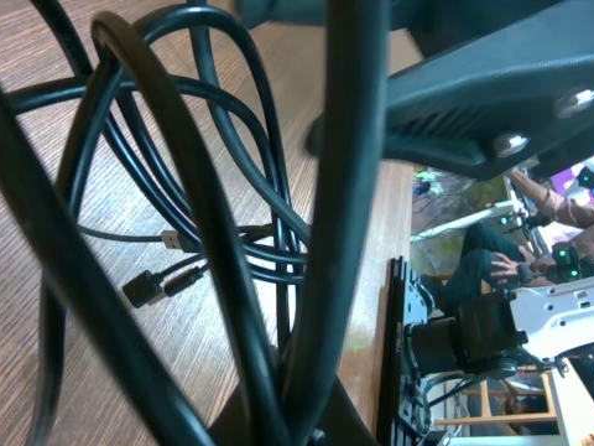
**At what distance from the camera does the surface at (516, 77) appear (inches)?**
3.3

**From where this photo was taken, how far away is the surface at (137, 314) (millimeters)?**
269

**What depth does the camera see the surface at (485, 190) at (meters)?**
2.371

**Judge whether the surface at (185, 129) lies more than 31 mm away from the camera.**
Yes

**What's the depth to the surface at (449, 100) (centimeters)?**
8.7

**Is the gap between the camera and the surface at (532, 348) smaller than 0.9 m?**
Yes

